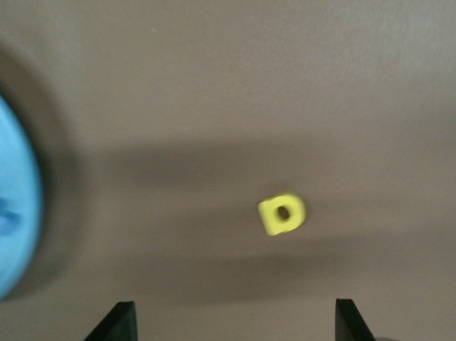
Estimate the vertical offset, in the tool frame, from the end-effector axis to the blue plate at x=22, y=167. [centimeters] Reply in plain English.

Around 6.5cm up, I think.

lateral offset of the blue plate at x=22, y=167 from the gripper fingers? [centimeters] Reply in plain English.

Best guess: 14.3cm left.

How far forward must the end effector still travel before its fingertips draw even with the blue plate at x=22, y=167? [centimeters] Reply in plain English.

I'd say 5.7cm.

